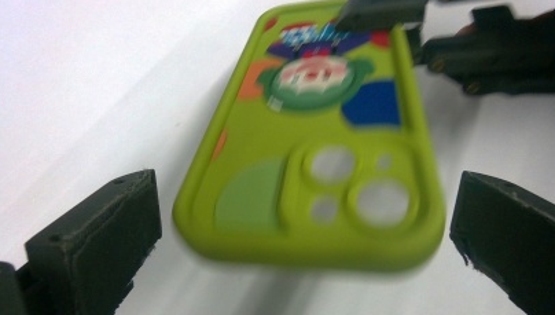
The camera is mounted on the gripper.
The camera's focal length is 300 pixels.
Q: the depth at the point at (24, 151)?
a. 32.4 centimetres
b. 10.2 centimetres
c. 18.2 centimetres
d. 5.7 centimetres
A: c
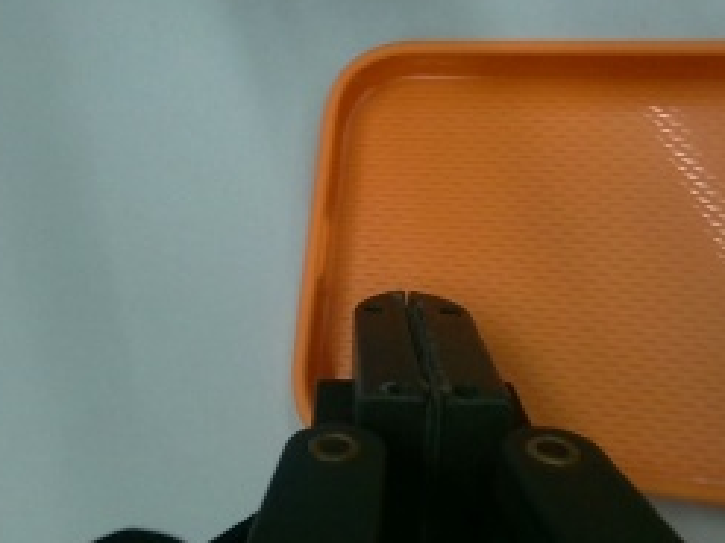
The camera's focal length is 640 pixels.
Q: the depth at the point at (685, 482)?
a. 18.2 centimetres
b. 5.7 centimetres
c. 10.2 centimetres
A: c
